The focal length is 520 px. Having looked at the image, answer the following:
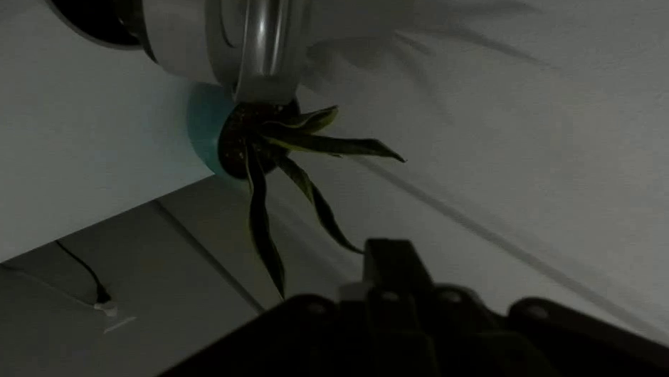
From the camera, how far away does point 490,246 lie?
0.853m

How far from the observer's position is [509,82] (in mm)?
728

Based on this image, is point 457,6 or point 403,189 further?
point 403,189

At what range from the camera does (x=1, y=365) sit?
2.970 ft

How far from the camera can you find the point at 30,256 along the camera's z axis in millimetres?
1095

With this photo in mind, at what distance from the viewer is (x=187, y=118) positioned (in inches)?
25.63

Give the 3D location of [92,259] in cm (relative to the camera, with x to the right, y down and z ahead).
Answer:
(-53.0, 15.6, 110.8)

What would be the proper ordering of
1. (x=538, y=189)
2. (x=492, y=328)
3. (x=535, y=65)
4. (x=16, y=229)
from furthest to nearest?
(x=538, y=189) → (x=535, y=65) → (x=16, y=229) → (x=492, y=328)

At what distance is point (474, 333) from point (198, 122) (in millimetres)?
561

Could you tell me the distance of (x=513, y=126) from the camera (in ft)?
2.453

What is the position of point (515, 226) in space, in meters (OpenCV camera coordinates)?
(0.271, 0.058, 0.804)

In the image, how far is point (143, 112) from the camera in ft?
2.116

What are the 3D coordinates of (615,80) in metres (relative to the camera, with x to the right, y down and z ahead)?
(0.319, -0.123, 0.627)

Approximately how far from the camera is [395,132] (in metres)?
0.926

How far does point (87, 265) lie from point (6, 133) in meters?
0.629

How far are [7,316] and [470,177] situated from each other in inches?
35.98

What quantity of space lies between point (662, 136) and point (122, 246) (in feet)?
3.339

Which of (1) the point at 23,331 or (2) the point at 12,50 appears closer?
(2) the point at 12,50

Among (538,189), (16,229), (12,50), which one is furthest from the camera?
(538,189)

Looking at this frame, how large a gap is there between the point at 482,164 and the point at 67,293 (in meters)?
0.847

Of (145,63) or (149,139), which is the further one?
(149,139)

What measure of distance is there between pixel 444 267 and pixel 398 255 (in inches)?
32.50

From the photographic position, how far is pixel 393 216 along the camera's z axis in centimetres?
100.9
